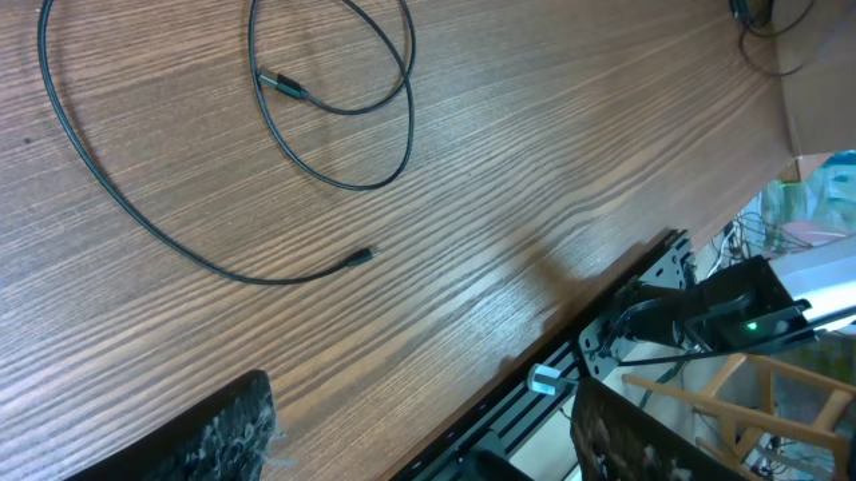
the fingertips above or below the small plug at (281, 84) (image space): below
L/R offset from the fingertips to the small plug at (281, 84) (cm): 10.5 left
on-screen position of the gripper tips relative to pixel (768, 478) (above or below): above
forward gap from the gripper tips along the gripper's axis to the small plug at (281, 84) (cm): 25.4
